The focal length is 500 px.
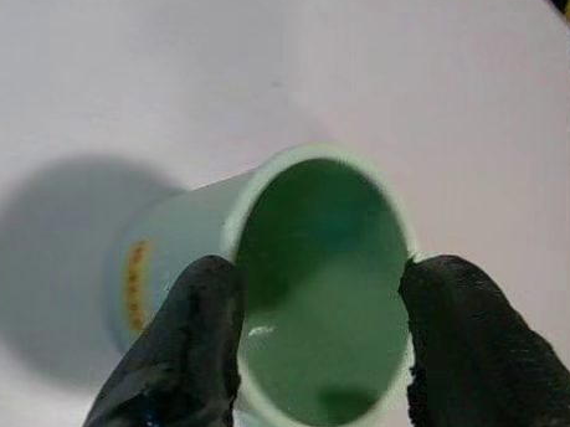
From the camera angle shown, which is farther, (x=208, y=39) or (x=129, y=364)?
(x=208, y=39)

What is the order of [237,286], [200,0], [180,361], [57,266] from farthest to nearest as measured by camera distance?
[200,0] → [57,266] → [237,286] → [180,361]

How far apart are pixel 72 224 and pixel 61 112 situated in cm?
3.7

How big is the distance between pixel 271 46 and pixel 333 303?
127 mm

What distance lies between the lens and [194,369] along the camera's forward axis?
2.65 inches

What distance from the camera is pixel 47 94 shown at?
165mm

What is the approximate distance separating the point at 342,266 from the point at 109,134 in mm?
93

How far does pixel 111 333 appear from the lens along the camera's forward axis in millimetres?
168

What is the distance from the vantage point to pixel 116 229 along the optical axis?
0.174 metres

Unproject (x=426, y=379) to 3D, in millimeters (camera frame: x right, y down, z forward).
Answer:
(23, 27, 80)

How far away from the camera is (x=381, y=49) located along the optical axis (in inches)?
11.35

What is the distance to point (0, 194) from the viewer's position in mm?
152

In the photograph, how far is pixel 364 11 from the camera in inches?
11.11

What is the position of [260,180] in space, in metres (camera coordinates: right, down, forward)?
(-0.006, -0.008, 0.122)

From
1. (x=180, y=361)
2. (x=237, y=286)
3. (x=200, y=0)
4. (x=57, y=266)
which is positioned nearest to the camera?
(x=180, y=361)

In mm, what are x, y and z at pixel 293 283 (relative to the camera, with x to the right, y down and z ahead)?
(3, 25, 182)

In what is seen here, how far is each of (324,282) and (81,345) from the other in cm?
8.3

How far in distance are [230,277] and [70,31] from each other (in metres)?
0.125

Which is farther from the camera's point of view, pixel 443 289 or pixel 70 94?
pixel 70 94

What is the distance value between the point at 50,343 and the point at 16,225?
0.038 metres

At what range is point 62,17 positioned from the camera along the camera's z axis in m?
0.171

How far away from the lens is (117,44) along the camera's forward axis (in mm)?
183
